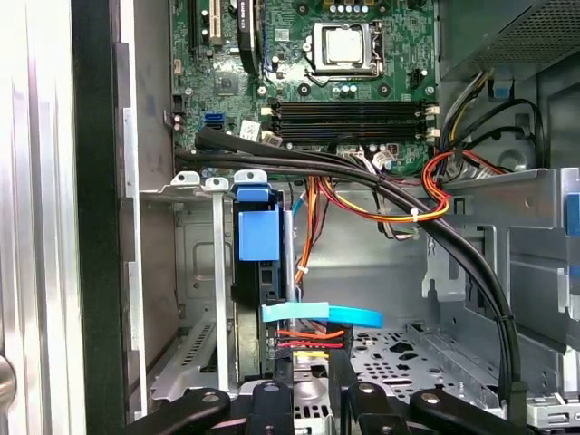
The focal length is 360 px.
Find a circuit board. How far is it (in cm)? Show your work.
Position in the image: (212, 83)
Edges: (173, 74), (434, 70)
Apparent size = √((434 − 173)² + (74 − 70)²) = 261 px
Physical size ≈ 24.3 cm
Depth = focal length × physical size / apparent size = 360 × 24.3 / 261 = 33.5 cm
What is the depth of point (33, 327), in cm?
33.8
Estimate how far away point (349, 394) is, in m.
0.11
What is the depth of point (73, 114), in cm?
16.9
